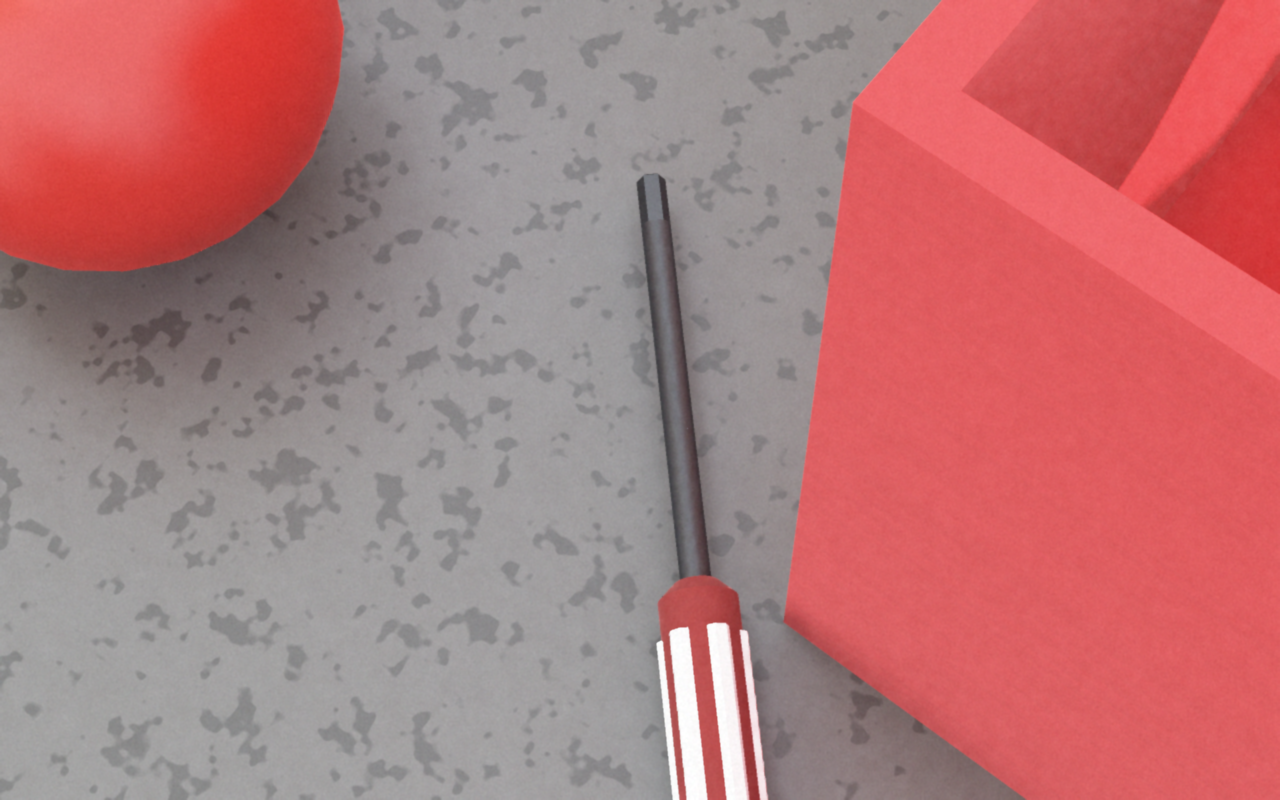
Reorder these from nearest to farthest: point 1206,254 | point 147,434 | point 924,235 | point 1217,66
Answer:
point 1206,254
point 924,235
point 1217,66
point 147,434

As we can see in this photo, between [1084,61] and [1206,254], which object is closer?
[1206,254]

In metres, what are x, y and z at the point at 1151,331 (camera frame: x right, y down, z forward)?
(0.055, -0.007, 0.258)

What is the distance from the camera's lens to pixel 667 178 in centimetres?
45.4

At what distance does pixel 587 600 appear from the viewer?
16.49 inches

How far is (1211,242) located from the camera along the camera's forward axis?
444mm

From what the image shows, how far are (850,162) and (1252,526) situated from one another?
0.063 meters

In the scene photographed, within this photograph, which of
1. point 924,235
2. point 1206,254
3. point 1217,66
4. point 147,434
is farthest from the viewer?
point 147,434

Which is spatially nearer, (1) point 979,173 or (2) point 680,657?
(1) point 979,173

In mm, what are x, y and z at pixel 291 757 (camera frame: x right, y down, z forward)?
(-59, 61, 408)

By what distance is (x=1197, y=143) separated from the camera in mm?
428

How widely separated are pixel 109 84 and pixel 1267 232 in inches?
8.31

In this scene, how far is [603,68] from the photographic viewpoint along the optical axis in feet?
1.525

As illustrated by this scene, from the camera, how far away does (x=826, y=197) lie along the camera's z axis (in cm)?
45.2

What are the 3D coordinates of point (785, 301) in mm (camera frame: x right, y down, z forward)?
(27, -18, 443)

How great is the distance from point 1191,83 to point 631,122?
117 mm

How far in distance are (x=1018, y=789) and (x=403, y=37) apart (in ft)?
0.613

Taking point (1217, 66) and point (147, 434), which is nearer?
point (1217, 66)

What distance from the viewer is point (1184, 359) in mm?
258

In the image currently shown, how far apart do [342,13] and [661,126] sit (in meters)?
0.068

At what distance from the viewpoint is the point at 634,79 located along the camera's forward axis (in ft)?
1.521

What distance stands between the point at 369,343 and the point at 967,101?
0.199m

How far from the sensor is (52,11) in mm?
383
